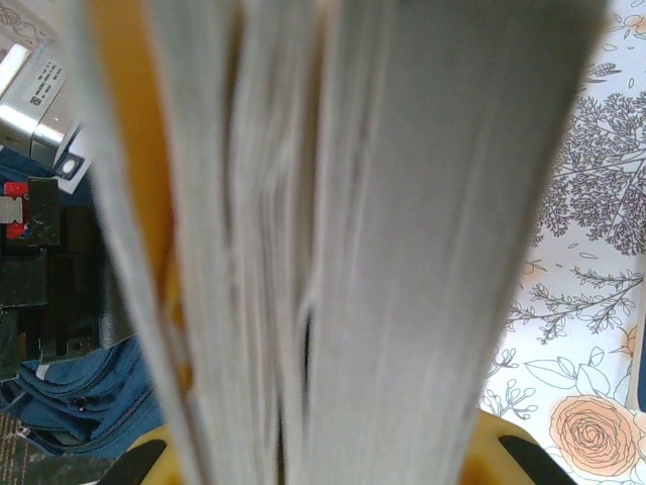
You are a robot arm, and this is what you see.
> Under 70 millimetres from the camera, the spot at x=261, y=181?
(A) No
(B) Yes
(B) Yes
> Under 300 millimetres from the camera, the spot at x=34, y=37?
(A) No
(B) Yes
(A) No
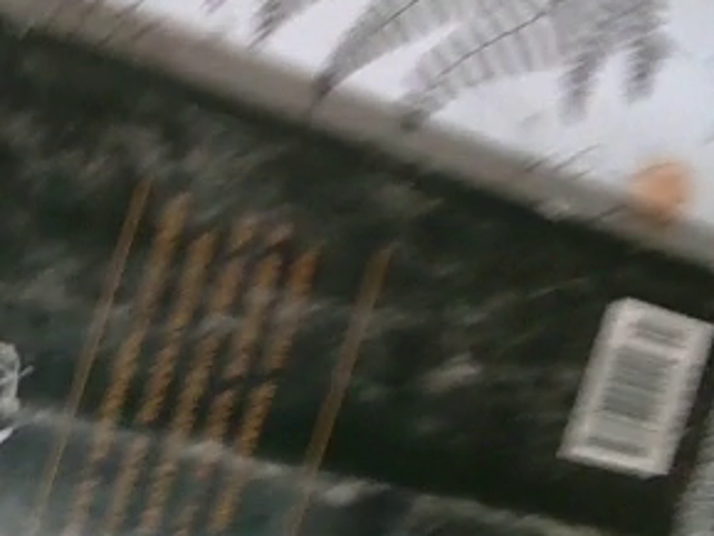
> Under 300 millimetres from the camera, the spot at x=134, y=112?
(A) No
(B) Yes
(B) Yes
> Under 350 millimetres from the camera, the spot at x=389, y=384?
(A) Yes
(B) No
(A) Yes
